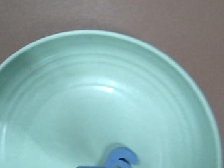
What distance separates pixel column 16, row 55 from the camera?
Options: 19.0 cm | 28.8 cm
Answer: 19.0 cm
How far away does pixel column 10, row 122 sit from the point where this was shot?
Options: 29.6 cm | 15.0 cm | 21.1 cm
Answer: 21.1 cm
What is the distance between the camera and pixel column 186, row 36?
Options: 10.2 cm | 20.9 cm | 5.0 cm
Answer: 20.9 cm
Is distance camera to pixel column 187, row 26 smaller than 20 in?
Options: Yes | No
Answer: Yes
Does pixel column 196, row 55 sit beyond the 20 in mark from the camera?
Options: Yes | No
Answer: No
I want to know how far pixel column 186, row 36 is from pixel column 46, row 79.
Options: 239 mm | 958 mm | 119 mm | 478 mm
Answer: 119 mm
